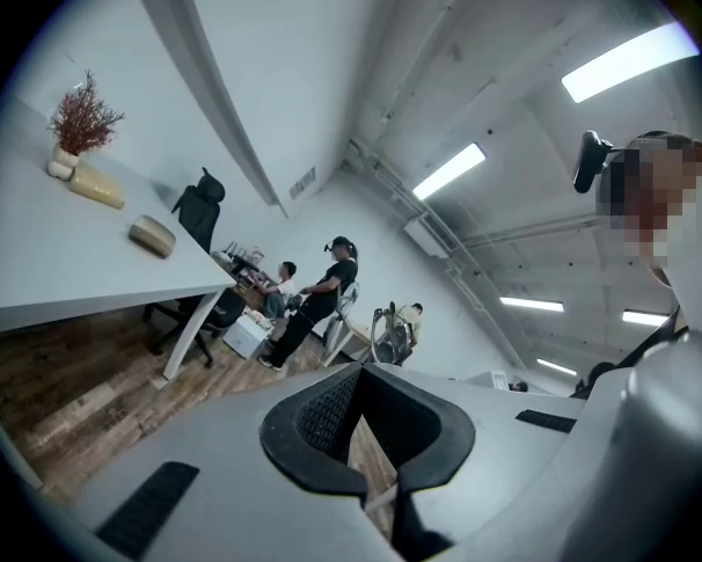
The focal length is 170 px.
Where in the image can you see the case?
[153, 235]

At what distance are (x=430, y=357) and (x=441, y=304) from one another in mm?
1303

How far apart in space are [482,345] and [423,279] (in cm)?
287.2

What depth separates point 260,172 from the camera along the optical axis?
1.69 metres

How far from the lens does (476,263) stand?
2701mm

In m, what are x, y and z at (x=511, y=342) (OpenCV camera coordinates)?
(4.704, 1.843, 3.915)

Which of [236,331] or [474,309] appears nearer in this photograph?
[236,331]

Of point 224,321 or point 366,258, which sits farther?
point 366,258

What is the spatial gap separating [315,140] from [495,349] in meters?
6.62

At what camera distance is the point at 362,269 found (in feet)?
11.12

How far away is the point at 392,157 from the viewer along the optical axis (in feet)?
7.95

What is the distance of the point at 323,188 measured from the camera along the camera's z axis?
10.434 feet

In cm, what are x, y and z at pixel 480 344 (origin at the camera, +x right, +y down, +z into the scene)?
(358.5, 180.2, 407.6)

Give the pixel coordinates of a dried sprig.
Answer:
(82, 112)

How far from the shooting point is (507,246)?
2.51m

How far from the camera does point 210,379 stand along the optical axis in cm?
94.7

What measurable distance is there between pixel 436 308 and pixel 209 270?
407.1 centimetres

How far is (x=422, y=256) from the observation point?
363.2cm

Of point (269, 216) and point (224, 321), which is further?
point (269, 216)
